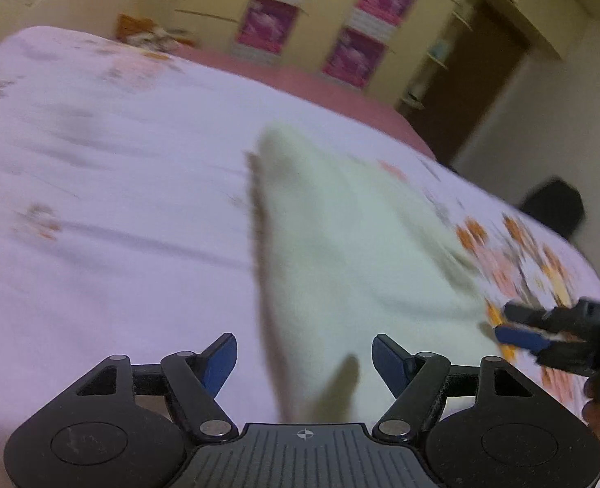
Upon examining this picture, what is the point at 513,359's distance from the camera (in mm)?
233

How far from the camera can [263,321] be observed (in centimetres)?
16.9

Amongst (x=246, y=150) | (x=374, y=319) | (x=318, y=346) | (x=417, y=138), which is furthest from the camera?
(x=417, y=138)

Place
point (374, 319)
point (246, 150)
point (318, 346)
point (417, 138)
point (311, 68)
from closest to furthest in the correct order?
point (318, 346), point (374, 319), point (246, 150), point (417, 138), point (311, 68)

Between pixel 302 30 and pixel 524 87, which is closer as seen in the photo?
pixel 302 30

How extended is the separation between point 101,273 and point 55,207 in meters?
0.066

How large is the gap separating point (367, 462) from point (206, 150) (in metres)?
0.263

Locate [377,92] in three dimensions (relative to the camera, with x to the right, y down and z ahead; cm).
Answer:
(62.5, -126.4, 226.6)

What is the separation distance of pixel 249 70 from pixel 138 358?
1.713 m

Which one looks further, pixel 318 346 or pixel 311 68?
pixel 311 68

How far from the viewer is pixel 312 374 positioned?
151mm

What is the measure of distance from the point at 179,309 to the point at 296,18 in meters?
2.402

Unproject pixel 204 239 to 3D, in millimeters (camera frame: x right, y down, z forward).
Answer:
(-61, -3, 192)

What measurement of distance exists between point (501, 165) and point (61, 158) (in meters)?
3.305

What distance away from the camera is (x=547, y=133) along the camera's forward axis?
1986mm

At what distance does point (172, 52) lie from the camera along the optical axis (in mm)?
1392

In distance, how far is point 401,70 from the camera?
212.1cm

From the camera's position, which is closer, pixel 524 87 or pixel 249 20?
pixel 249 20

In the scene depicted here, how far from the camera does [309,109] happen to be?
42.0 cm

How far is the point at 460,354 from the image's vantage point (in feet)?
0.675

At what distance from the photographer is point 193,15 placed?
1.735 metres

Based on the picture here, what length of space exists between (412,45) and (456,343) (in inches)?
99.60

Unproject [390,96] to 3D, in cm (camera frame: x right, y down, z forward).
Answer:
(74.5, -124.9, 228.7)
